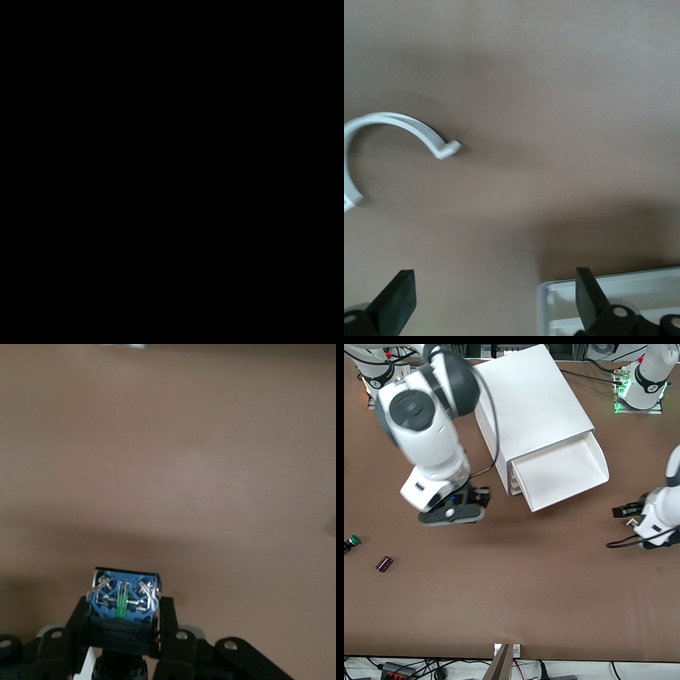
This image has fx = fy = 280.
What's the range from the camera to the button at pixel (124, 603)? 0.139 meters
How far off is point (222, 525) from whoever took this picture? 0.474 meters
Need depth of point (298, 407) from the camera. 0.470 meters
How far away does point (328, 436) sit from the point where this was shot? 0.472 meters
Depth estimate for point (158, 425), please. 0.469 meters
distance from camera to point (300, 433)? 0.471 meters
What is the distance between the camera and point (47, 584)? 0.474 meters
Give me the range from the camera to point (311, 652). 0.481 meters
